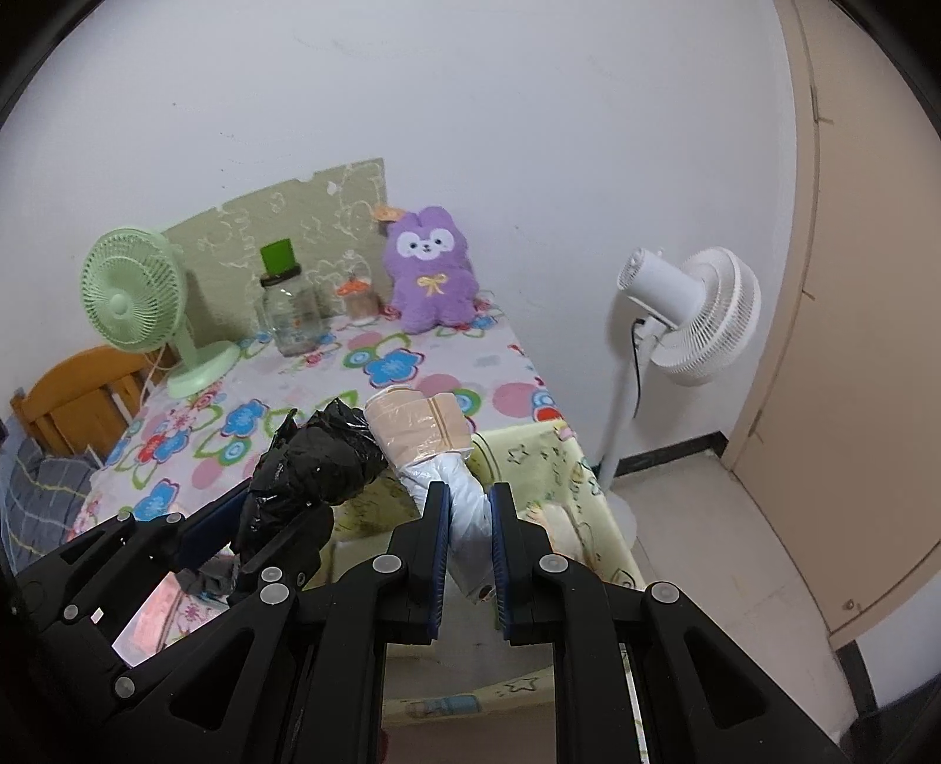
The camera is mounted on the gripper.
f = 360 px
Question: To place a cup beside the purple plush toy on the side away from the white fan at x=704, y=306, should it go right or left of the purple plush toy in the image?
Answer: left

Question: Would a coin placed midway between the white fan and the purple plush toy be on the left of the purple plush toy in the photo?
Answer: no

